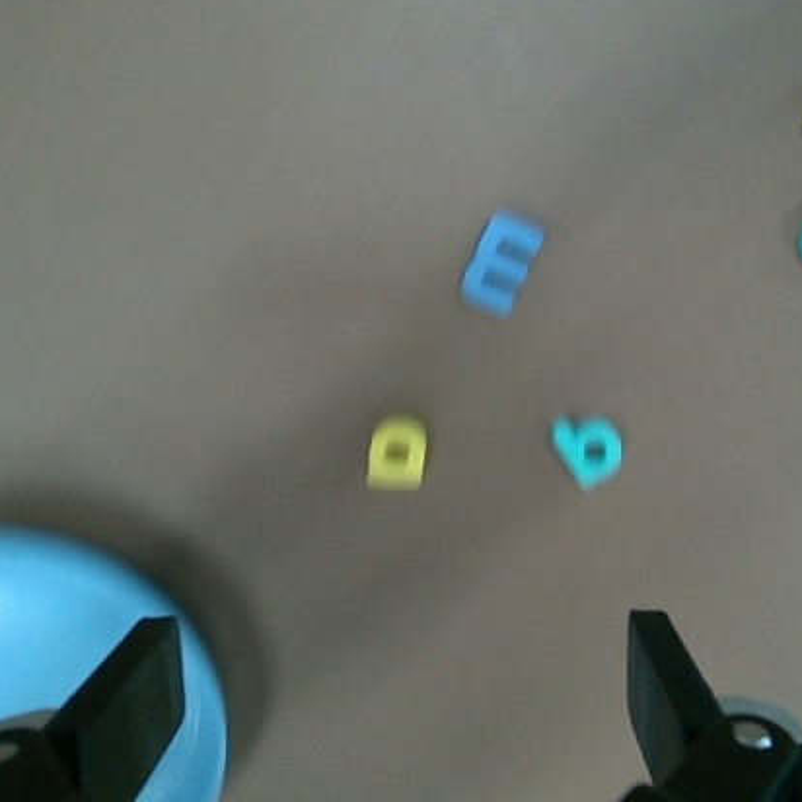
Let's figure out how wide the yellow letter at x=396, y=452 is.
The yellow letter at x=396, y=452: about 2.6 centimeters.
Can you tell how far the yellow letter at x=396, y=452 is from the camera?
33.7 centimeters from the camera.
